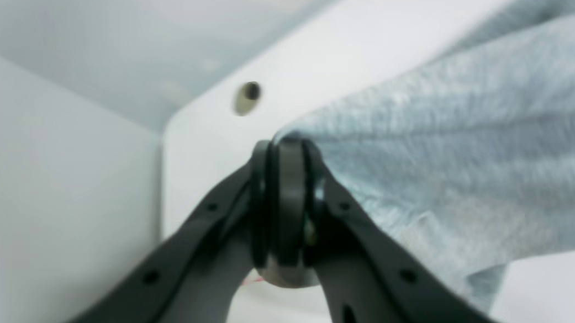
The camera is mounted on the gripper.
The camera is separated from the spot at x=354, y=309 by 7.3 cm.
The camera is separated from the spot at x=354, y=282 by 7.3 cm.
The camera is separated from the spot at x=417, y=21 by 39.1 cm.
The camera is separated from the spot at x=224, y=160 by 53.1 cm.
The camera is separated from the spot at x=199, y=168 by 57.2 cm.
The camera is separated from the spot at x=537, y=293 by 24.0 cm.
